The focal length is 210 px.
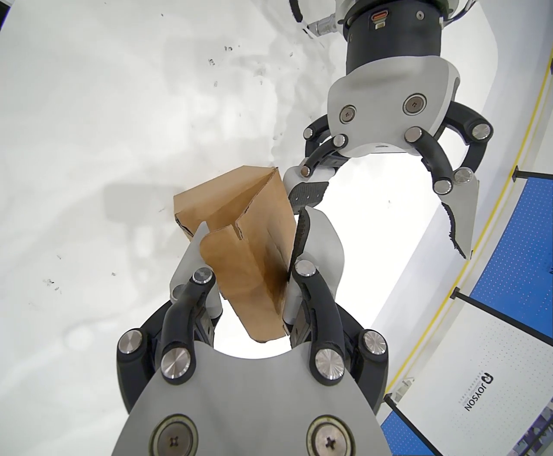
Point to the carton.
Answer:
(255, 277)

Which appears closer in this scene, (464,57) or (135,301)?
(135,301)

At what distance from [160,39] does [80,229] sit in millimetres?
181

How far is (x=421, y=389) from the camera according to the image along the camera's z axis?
219.2 centimetres

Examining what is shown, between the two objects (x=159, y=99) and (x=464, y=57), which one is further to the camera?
(x=464, y=57)

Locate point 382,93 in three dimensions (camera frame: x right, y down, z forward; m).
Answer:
(0.073, -0.082, 0.121)

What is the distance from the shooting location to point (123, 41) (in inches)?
6.26

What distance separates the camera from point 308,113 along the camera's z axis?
23.5 cm

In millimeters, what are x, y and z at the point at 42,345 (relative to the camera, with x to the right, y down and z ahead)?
(-223, 120, 202)

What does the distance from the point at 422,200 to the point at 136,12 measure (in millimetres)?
454

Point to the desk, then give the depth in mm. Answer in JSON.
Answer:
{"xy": [108, 130], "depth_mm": 174}

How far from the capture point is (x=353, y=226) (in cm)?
31.3

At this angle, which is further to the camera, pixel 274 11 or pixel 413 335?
pixel 413 335

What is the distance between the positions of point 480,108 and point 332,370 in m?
0.560

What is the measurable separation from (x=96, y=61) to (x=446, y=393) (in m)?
3.336

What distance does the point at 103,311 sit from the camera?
216mm

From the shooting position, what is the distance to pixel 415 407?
85.34 inches

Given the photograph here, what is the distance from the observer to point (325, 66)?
226 mm

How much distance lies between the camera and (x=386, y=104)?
121 mm
